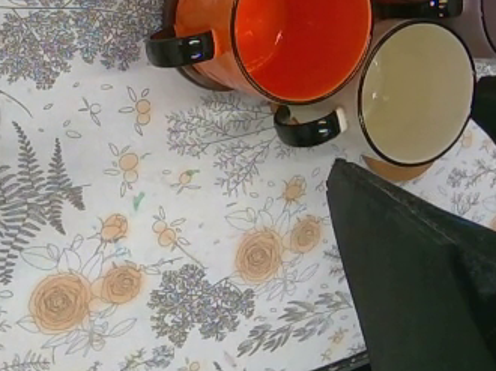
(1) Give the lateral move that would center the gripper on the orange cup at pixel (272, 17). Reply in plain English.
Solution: About 7.2 cm to the right.
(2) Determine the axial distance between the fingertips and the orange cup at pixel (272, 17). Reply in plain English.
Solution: That'd be 20.9 cm.
